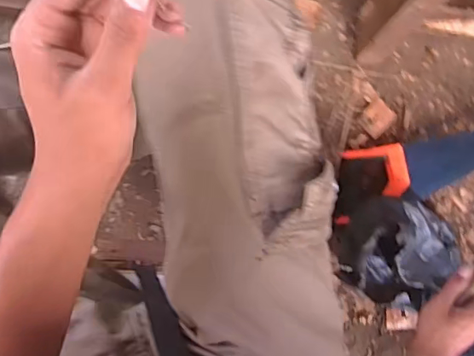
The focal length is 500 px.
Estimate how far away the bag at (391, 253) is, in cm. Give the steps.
Edges: (355, 211), (437, 292)
Actual size ≈ 18.5 cm
Apparent size = √((437 − 355)² + (292 − 211)²) = 115 px
Depth = focal length × actual size / apparent size = 500 × 18.5 / 115 = 80.4 cm
